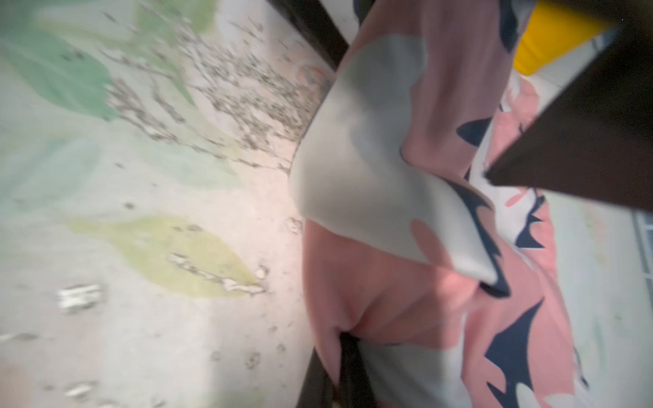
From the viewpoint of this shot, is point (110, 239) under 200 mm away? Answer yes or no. yes
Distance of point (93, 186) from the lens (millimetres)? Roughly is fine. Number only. 84
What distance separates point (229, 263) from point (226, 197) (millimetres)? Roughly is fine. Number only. 27
